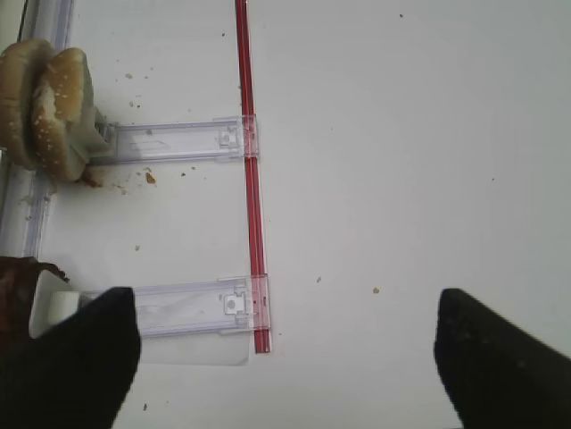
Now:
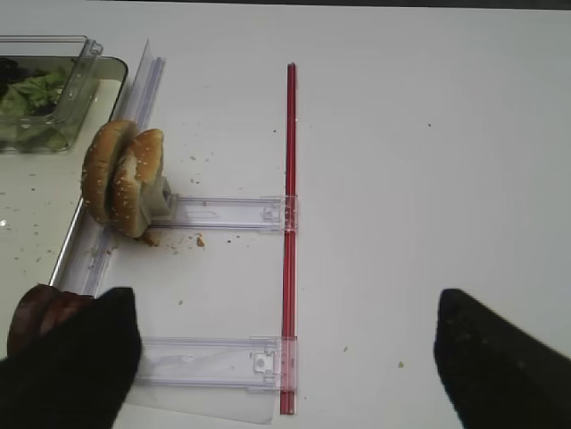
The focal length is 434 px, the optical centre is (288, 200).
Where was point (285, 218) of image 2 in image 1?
[244, 142]
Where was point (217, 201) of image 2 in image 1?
[164, 128]
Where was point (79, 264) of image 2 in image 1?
[15, 216]
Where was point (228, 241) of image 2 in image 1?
[182, 174]
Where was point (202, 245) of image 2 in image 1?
[153, 181]
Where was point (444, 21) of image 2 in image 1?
out of view
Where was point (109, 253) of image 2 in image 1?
[47, 199]
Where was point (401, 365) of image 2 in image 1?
[375, 290]
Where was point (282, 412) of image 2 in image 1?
[257, 351]
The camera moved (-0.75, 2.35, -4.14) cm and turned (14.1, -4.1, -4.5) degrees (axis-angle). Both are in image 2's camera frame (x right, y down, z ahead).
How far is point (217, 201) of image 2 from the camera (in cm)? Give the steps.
Same point in image 1: (164, 128)
Lens distortion: small
With the camera's turn undone = (164, 128) rotated by (-14.1, 4.1, 4.5) degrees = (200, 228)
Disparity in y = 228 − 201 = 27 px
Pixels from centre = 228 − 200 = 28 px
Depth = (focal length × move down − pixels from centre × move ahead) / disparity = (434 × 2.35 − 28 × (-4.14)) / 27 = (1019.9 − (-115.92)) / 27 = 1135.82 / 27 = 42.1 cm
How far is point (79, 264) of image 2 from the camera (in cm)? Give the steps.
Same point in image 1: (15, 216)
Lens distortion: small
With the camera's turn undone = (15, 216) rotated by (-14.1, 4.1, 4.5) degrees = (44, 302)
Disparity in y = 302 − 264 = 38 px
Pixels from centre = 302 − 200 = 102 px
Depth = (focal length × move down − pixels from centre × move ahead) / disparity = (434 × 2.35 − 102 × (-4.14)) / 38 = (1019.9 − (-422.28)) / 38 = 1442.18 / 38 = 38.0 cm
